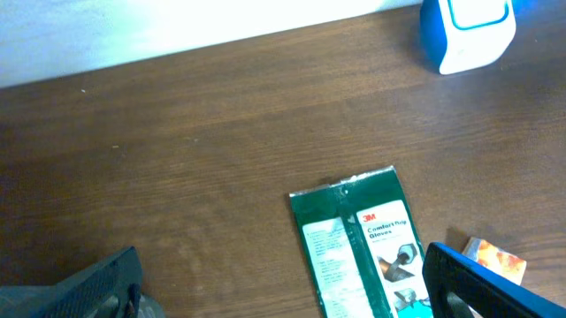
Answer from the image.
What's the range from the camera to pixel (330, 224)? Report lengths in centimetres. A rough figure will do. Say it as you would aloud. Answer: Thirty-six centimetres.
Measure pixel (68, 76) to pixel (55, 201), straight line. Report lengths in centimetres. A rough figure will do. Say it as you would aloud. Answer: Twenty-two centimetres.
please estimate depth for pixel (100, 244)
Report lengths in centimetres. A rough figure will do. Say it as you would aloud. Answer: Thirty-nine centimetres.
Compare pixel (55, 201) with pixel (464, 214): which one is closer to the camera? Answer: Pixel (464, 214).
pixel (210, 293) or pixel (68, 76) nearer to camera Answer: Pixel (210, 293).
